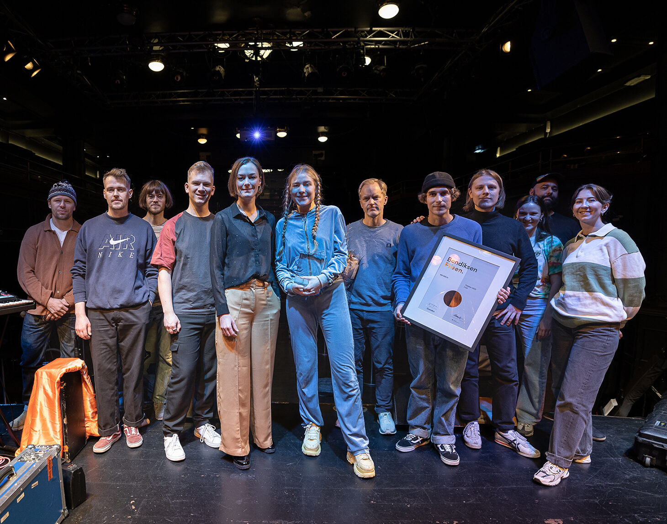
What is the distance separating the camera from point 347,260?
2.62 m

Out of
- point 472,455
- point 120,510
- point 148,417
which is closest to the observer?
point 120,510

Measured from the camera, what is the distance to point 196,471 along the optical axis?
2113mm

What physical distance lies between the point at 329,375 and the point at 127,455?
7.34ft

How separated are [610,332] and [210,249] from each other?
2718mm

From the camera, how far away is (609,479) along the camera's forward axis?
82.5 inches

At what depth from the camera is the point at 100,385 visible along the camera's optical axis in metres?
2.38

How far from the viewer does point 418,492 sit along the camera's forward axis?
6.36 ft

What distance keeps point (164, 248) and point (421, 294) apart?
1937mm

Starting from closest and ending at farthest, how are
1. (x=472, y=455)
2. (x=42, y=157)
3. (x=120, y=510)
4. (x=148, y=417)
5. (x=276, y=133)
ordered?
(x=120, y=510) → (x=472, y=455) → (x=148, y=417) → (x=276, y=133) → (x=42, y=157)

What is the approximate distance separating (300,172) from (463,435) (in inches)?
93.2

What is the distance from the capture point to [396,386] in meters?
2.91

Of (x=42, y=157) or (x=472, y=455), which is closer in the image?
(x=472, y=455)

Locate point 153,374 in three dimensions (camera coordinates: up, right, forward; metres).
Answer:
(-1.08, -1.72, 3.02)

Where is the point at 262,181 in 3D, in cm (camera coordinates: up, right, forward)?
(59, -52, 231)

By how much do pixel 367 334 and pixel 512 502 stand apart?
146cm

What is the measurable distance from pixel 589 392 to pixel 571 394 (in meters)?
0.11

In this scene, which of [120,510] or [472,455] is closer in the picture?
[120,510]

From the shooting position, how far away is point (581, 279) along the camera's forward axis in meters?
2.18

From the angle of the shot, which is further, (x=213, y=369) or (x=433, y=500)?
(x=213, y=369)

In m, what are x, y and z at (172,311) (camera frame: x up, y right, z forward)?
(-0.36, -1.18, 2.31)

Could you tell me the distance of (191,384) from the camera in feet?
7.59

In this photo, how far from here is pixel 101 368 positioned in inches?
93.2
